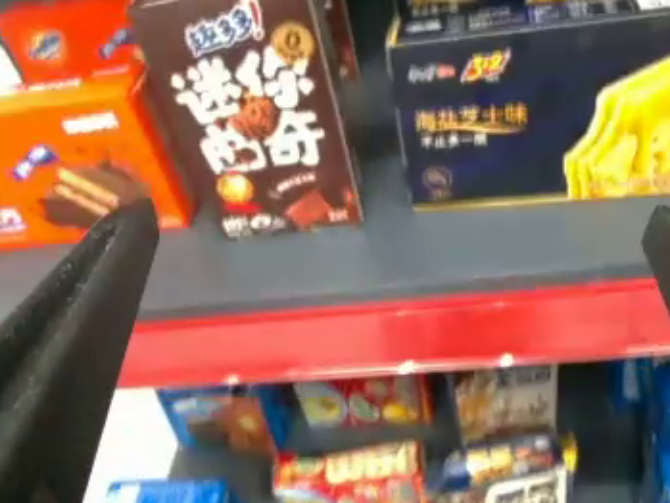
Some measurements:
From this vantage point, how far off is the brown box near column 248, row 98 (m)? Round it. It's roughly 0.33 m from the lens.
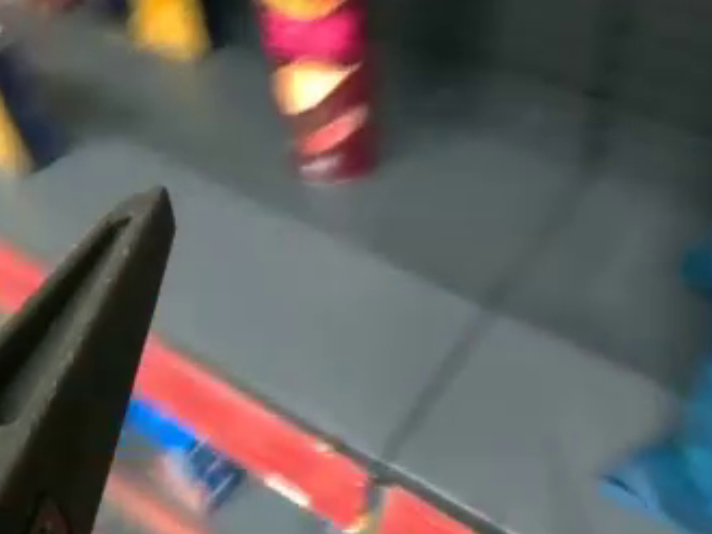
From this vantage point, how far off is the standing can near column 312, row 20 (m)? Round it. It's roughly 0.43 m from the lens.
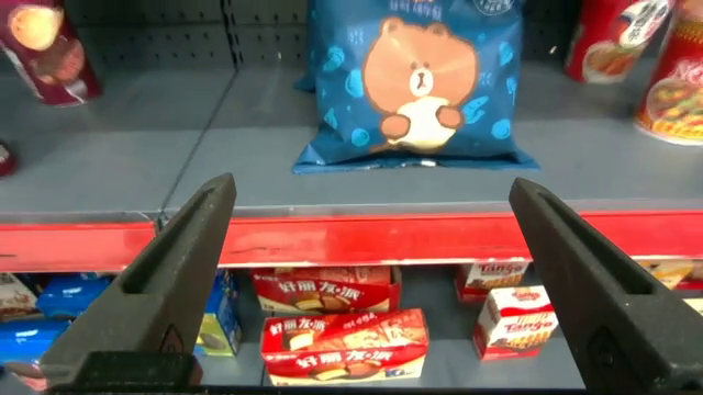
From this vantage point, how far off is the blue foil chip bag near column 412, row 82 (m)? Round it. It's roughly 0.30 m from the lens.
